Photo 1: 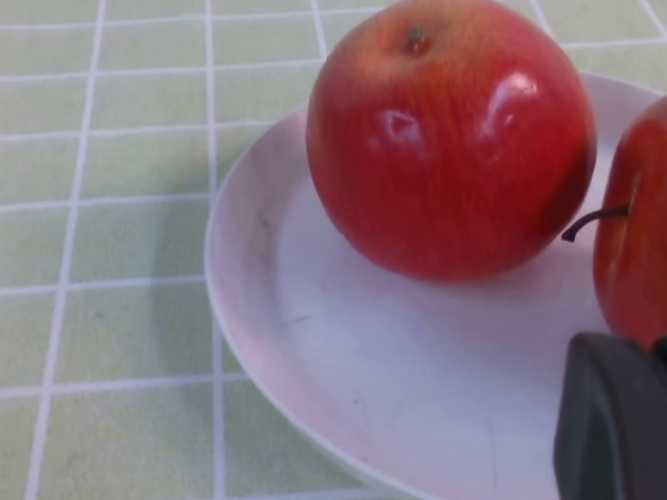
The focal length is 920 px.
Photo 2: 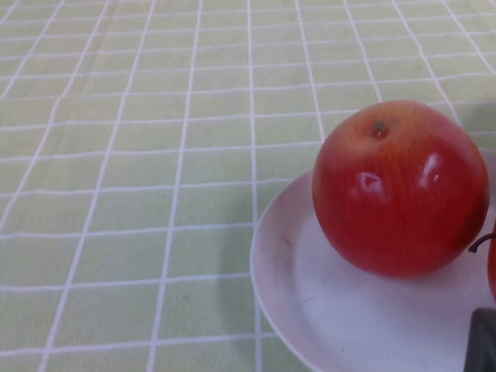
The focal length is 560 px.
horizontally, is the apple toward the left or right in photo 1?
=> Right.
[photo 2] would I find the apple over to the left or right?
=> Right.
